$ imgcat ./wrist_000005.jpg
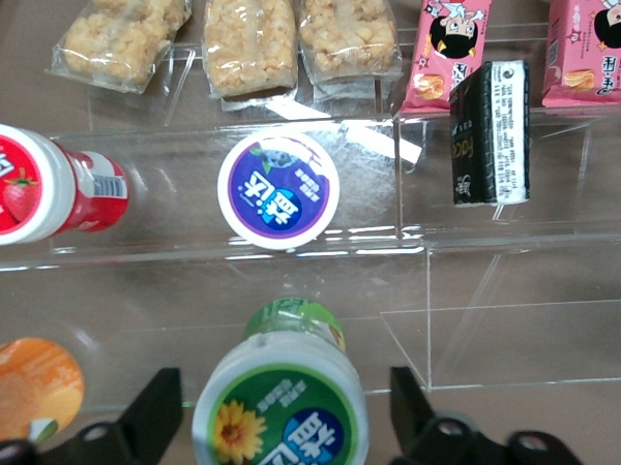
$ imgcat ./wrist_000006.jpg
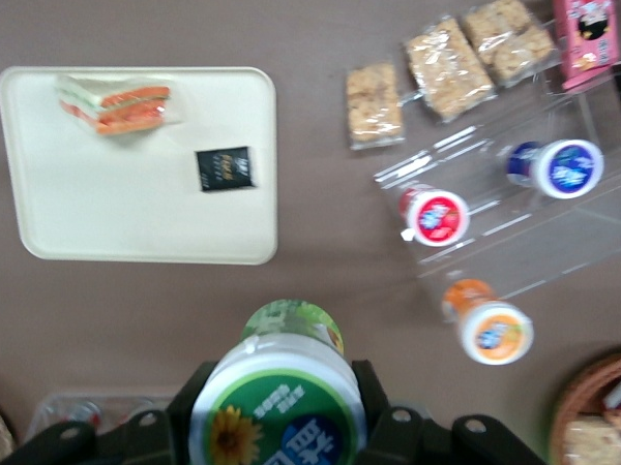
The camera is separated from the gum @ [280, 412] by 118 mm.
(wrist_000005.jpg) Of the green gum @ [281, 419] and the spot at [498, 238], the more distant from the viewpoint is the spot at [498, 238].
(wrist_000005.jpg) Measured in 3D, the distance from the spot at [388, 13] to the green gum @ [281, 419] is 296 mm.
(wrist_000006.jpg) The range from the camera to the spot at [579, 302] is 561 mm.
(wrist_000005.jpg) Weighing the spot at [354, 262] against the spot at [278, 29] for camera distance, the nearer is the spot at [278, 29].
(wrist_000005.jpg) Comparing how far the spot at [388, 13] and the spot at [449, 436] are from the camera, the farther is the spot at [388, 13].
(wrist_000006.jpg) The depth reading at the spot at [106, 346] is 623 mm.
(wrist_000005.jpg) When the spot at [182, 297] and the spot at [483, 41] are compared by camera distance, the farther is the spot at [182, 297].
